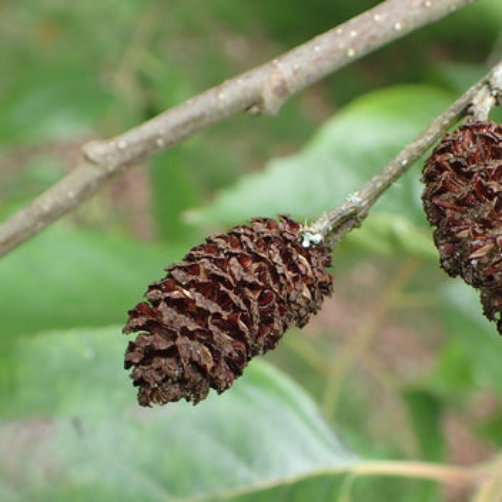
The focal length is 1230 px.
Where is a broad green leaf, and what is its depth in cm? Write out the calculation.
Pixel: (338, 163)
Edge pixels: (193, 220), (452, 97)
Apparent size = √((452 - 193)² + (220 - 97)²) = 287 px
Physical size ≈ 3.5 cm
Depth = focal length · physical size / apparent size = 1230 · 3.5 / 287 = 15.0 cm
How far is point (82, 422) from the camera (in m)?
0.13
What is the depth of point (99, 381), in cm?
12.8
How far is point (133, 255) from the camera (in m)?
0.15
